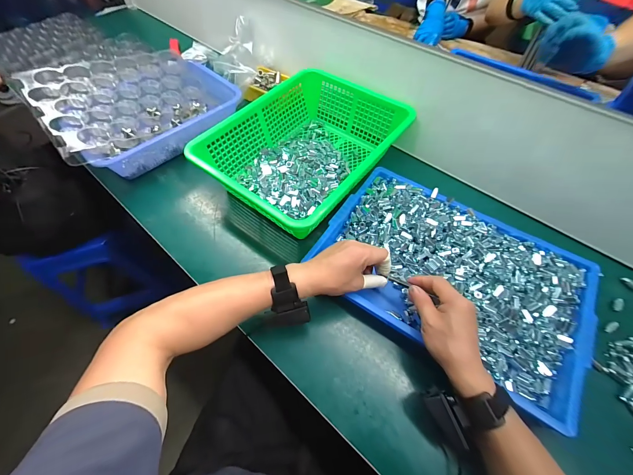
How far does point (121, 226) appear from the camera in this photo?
2.906 ft

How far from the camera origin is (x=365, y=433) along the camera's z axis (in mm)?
381

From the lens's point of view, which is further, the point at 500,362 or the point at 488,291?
the point at 488,291

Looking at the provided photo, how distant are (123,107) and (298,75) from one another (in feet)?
1.331

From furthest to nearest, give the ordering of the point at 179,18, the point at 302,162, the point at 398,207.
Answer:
the point at 179,18 → the point at 302,162 → the point at 398,207

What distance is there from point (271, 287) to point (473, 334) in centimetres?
27.1

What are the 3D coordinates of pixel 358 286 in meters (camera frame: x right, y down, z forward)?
(0.063, 0.074, 0.414)

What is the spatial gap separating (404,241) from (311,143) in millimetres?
342

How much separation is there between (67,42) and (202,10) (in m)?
0.457

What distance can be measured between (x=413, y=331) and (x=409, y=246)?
16.3 centimetres

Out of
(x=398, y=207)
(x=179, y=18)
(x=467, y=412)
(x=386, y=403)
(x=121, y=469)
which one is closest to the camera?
(x=121, y=469)

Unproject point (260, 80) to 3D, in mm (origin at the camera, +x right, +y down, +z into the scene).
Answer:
(-157, -436, 767)

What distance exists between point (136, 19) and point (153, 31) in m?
0.077

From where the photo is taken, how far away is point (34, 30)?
0.945 metres

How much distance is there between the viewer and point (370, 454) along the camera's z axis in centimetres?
36.8

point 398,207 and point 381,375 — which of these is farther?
point 398,207

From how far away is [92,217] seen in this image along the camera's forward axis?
0.828m

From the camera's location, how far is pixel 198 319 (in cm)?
34.7

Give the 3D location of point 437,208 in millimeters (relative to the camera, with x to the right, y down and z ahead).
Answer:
(233, -55, 530)

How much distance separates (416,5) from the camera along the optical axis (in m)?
1.220

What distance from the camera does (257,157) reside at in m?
0.650

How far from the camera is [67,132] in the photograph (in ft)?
1.751

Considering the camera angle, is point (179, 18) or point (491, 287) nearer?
point (491, 287)
